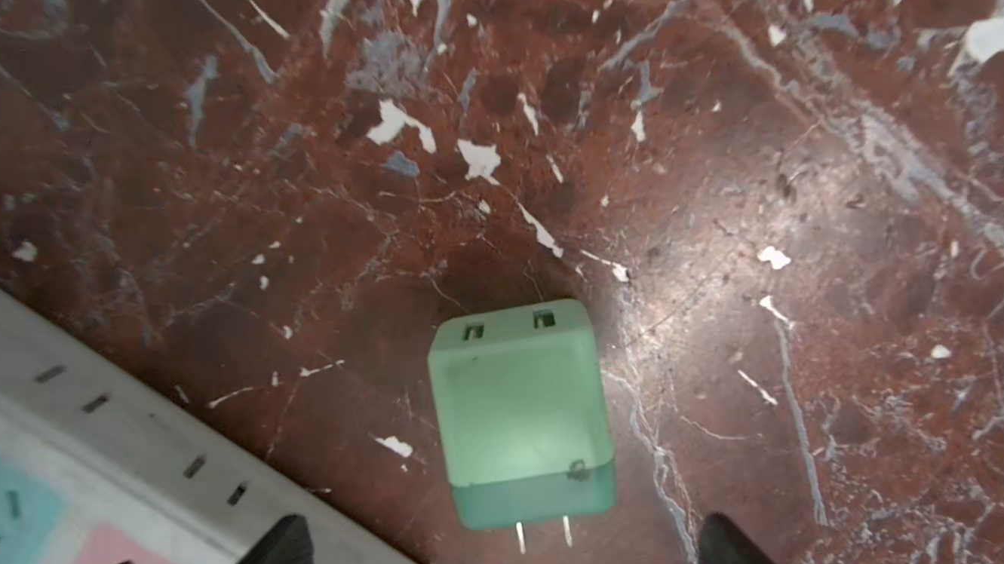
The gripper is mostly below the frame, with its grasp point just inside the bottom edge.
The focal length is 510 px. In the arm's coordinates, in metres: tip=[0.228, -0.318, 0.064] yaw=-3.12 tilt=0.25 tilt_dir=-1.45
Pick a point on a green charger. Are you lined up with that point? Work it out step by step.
Green charger: pixel (516, 379)
Where the gripper would land: (504, 454)
Gap right in the image: about 0.003 m
Gap up in the image: about 0.018 m
Image right, in the arm's axes = (cos(yaw), sin(yaw)) = (cos(-3.12), sin(-3.12)) = (-1.000, -0.022)
Image up, in the arm's axes = (-sin(yaw), cos(yaw)) = (0.022, -1.000)
Move = gap right * image right + gap up * image up = 0.003 * (-1.000, -0.022) + 0.018 * (0.022, -1.000) = (-0.003, -0.018) m
Target = tip + move = (0.228, -0.318) + (-0.003, -0.018) = (0.225, -0.336) m
Distance to move = sqrt((-0.003)^2 + (-0.018)^2) = 0.018 m
Lined up (within 0.02 m)? 0.018 < 0.02, so yes
